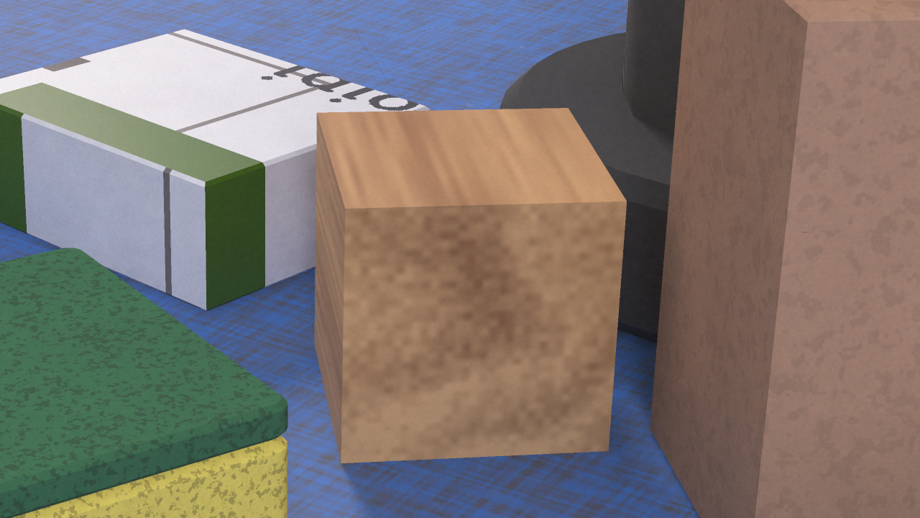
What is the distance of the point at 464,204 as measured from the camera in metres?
0.36

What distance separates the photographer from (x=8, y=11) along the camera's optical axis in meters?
0.63

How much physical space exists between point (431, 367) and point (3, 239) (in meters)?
0.14

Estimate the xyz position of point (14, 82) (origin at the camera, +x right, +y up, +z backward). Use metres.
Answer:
(-0.103, 0.041, -0.478)

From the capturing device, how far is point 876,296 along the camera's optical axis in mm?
322

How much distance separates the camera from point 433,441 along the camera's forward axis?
380 mm

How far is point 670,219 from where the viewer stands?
375mm

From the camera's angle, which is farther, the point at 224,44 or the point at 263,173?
the point at 224,44

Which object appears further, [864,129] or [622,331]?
[622,331]

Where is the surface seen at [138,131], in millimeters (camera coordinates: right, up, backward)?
(-70, 28, -451)

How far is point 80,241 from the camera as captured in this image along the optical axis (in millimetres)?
457

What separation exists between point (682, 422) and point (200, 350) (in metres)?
0.09

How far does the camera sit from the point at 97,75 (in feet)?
1.59

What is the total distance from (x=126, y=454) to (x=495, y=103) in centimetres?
27.9

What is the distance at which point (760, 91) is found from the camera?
323mm

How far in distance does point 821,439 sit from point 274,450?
0.09 m

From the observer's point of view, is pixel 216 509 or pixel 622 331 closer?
pixel 216 509
